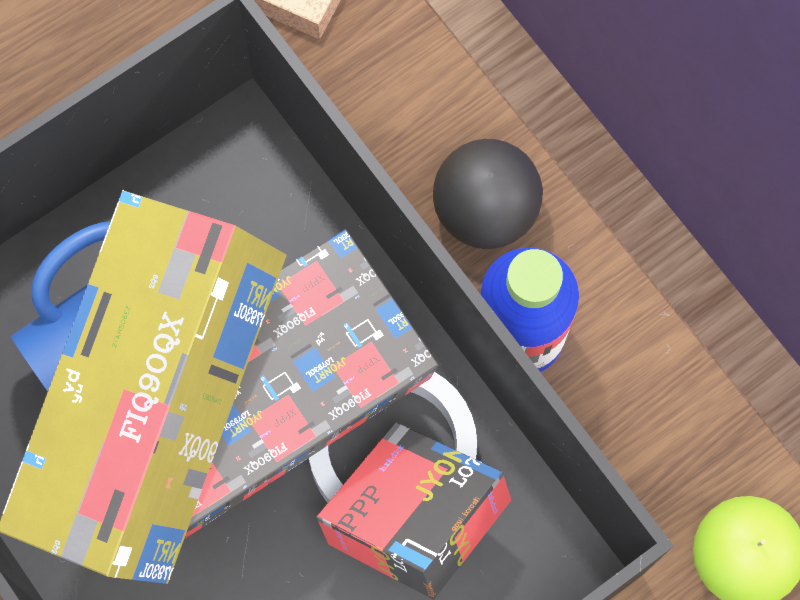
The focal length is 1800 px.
(1) Range to the ball at <487, 193> in centimetres?
Solution: 106.0 cm.
(2) Tell me the distance from the camera to the box at <142, 390>. Use centimetres.
Solution: 91.3 cm.
(3) Can you tell how far the bottle at <533, 301> is from the camera in centimetres?
Solution: 98.2 cm.
(4) hey which is further back, the surface at <426, 275> or the surface at <790, 319>
Solution: The surface at <790, 319>.
